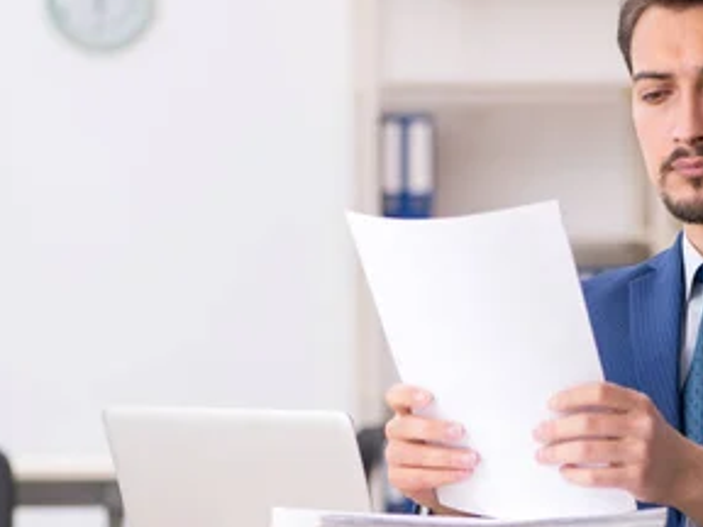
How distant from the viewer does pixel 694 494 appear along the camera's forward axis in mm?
1655

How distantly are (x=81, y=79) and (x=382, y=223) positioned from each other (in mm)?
5145

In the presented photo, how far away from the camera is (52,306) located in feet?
22.0

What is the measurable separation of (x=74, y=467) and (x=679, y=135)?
3.33 m

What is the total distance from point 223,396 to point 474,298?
5.10 metres

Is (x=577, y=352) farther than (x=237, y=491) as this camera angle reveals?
No

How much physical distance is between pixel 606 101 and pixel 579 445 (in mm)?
5398

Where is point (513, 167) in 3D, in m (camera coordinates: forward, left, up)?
(6.89, -0.50, 0.29)

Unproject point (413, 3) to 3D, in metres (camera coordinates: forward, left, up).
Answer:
(6.89, -0.19, 0.79)

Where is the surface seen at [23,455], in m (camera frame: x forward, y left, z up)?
(6.49, 0.94, -0.55)

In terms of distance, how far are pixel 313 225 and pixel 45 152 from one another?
0.82 m

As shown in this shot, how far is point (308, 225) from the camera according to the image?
6.78m

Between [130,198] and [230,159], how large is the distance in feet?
1.05

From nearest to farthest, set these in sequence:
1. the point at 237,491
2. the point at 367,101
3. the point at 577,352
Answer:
the point at 577,352 → the point at 237,491 → the point at 367,101

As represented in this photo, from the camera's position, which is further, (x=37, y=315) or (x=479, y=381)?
(x=37, y=315)

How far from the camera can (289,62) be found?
6.78 meters

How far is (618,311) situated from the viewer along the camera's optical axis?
7.30 ft

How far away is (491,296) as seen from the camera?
160 cm

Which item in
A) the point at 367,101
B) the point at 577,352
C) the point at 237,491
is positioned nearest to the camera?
the point at 577,352

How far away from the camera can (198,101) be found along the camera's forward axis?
22.2 ft

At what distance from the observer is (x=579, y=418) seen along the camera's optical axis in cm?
157

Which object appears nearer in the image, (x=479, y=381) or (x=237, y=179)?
(x=479, y=381)

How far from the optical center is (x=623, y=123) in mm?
6909
